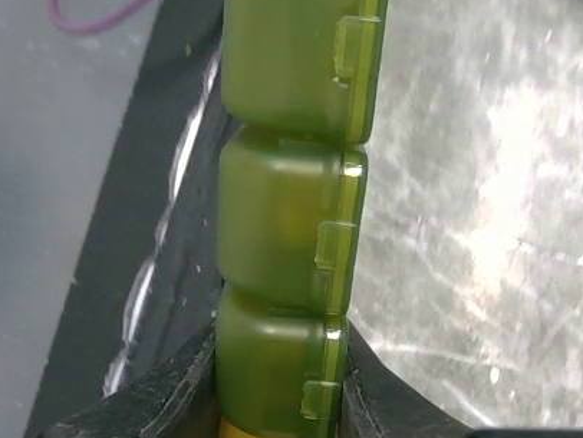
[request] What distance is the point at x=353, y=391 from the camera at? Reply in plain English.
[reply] The point at x=353, y=391 sits 0.094 metres from the camera.
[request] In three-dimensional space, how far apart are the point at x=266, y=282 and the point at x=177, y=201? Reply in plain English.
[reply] The real-world distance between the point at x=266, y=282 and the point at x=177, y=201 is approximately 0.307 metres.
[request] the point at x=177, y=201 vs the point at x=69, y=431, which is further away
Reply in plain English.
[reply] Between the point at x=177, y=201 and the point at x=69, y=431, the one lying at greater depth is the point at x=177, y=201.
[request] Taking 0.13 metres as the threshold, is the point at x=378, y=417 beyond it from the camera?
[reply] no
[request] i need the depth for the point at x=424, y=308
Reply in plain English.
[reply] In this image, the depth of the point at x=424, y=308 is roughly 0.359 metres.
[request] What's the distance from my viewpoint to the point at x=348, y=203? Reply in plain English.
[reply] The camera is separated from the point at x=348, y=203 by 0.090 metres.
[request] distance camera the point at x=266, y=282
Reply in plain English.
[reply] The point at x=266, y=282 sits 0.096 metres from the camera.
